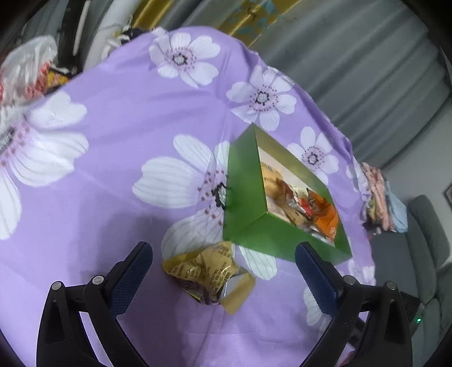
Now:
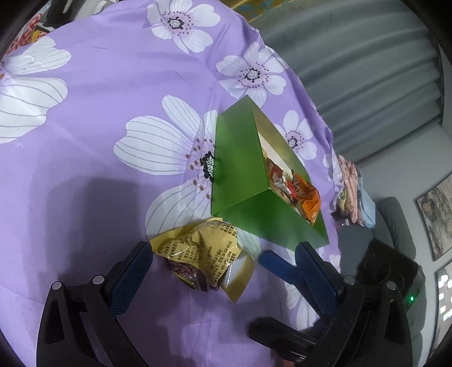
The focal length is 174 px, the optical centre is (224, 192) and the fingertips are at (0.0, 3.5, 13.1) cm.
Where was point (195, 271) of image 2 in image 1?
[201, 288]
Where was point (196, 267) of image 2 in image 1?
[201, 285]
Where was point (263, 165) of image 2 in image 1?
[264, 190]
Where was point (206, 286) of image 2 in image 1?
[208, 300]
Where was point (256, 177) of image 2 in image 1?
[257, 204]
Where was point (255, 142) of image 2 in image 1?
[257, 170]
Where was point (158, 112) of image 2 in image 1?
[170, 152]
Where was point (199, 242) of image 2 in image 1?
[202, 263]
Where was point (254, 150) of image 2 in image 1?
[256, 178]
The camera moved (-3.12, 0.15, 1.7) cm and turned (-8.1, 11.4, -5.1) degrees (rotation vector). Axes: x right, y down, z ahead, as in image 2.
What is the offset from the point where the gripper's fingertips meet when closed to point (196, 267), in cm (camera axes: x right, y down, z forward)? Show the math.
In image 1: (201, 285)
Lens distortion: large, but it mostly cancels out here
Without the rotation = (201, 285) rotated by (8.1, -11.4, 5.1) degrees = (160, 255)
Shift in x = 160 - 196 = -36 px
Pixels from centre = 160 - 224 = -64 px
Depth = (focal length · move right - pixels from centre · move ahead) / shift = (174 · (-3.12) - (-64) · 1.7) / (-36) = (-542.88 - (-108.8)) / (-36) = -434.08 / (-36) = 12.1 cm
Right of the camera ≈ -2.1 cm
Down from the camera ≈ 5.6 cm
Offset = (right, down, depth) - fingertips = (-2.1, 5.6, 12.1) - (0.0, 3.5, 13.1) = (-2.1, 2.1, -1.0) cm
Between the fingers? no
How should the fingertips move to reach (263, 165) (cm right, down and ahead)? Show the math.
In image 1: (264, 190)
Lens distortion: small
Without the rotation = (264, 190) rotated by (8.1, -11.4, 5.1) degrees = (230, 168)
Shift in x = 230 - 263 = -33 px
Pixels from centre = 230 - 224 = 6 px
Depth = (focal length · move right - pixels from centre · move ahead) / shift = (174 · (-3.12) - 6 · 1.7) / (-33) = (-542.88 - 10.2) / (-33) = -553.08 / (-33) = 16.8 cm
Right of the camera ≈ 3.9 cm
Down from the camera ≈ -2.7 cm
Offset = (right, down, depth) - fingertips = (3.9, -2.7, 16.8) - (0.0, 3.5, 13.1) = (3.9, -6.2, 3.7) cm
Between the fingers? no
